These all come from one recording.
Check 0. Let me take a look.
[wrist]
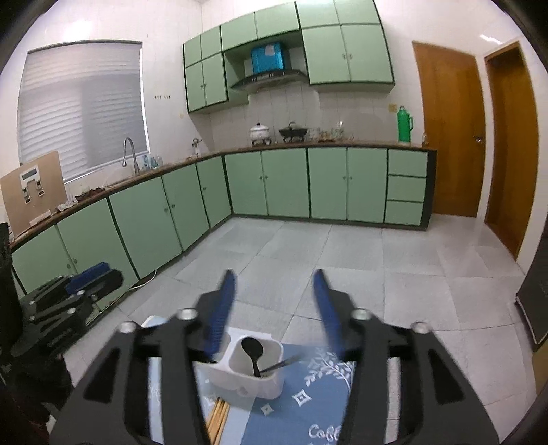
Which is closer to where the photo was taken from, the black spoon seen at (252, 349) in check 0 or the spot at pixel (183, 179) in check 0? The black spoon seen at (252, 349) in check 0.
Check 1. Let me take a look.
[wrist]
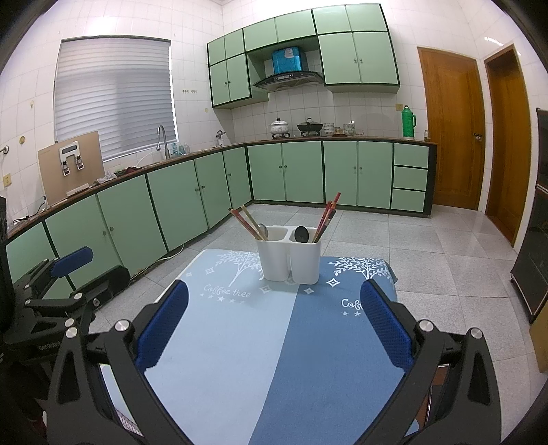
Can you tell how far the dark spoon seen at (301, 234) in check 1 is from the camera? Approx. 1.6ft.
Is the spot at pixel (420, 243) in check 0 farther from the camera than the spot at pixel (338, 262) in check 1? Yes.
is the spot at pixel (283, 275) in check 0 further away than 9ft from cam No.
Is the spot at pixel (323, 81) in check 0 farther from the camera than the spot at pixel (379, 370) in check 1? Yes.
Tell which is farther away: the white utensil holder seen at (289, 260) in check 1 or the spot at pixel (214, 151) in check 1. The spot at pixel (214, 151) in check 1.
